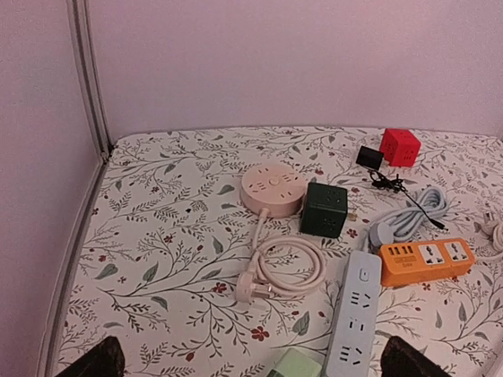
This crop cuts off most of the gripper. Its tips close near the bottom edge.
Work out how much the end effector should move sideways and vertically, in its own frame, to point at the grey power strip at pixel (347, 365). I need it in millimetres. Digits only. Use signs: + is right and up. [93, -170]
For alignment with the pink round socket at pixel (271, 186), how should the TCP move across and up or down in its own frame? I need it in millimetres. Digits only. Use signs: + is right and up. [27, -84]
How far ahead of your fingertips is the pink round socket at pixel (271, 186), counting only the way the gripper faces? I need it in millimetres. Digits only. 363
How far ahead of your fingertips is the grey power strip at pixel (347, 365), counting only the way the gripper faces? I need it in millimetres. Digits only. 109
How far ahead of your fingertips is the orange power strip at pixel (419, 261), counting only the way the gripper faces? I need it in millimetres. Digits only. 231
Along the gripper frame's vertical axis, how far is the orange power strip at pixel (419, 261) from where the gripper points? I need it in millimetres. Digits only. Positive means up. -134
